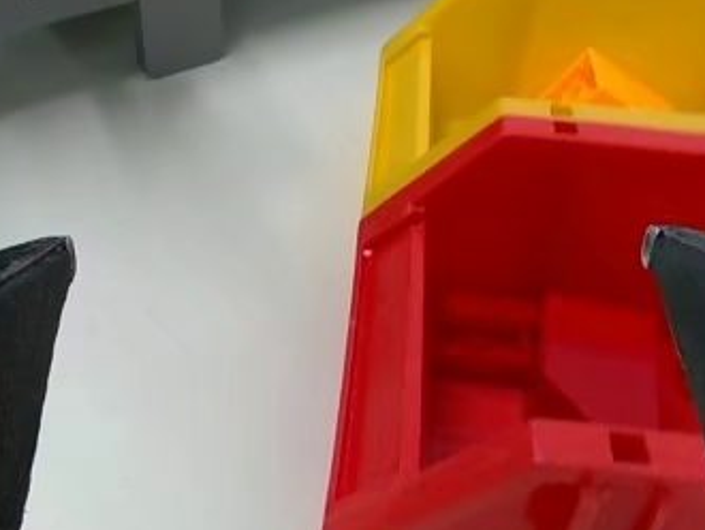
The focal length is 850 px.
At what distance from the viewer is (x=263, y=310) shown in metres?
0.277

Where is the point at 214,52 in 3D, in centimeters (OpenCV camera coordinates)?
(-6.6, -10.2, 39.4)

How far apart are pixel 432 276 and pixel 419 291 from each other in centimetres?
4.0

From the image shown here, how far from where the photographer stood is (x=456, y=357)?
0.258 m

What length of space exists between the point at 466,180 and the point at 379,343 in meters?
0.052

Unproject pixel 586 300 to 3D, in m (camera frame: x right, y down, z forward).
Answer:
(0.072, 0.010, 0.270)

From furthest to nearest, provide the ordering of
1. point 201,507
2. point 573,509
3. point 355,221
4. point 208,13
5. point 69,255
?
point 208,13 > point 355,221 > point 201,507 > point 573,509 > point 69,255

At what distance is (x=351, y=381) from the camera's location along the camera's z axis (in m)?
0.221

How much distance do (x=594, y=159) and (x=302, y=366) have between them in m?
0.104

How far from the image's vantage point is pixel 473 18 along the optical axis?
329 mm

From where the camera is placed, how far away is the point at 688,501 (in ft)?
0.521

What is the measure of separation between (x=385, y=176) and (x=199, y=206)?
7.8cm

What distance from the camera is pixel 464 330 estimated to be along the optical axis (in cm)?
26.3

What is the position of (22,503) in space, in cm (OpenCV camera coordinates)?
(-3.3, 2.4, 8.3)

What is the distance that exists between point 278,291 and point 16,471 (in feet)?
0.666

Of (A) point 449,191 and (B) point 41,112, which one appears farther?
(B) point 41,112

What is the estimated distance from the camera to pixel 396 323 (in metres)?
0.225

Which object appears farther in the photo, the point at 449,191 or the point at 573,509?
the point at 449,191

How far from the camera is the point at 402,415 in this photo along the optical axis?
20.0cm

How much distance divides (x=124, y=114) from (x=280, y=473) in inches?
7.63

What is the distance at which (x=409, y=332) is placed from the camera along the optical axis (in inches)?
8.56

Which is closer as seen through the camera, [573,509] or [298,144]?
[573,509]

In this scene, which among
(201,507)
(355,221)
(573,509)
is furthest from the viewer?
(355,221)
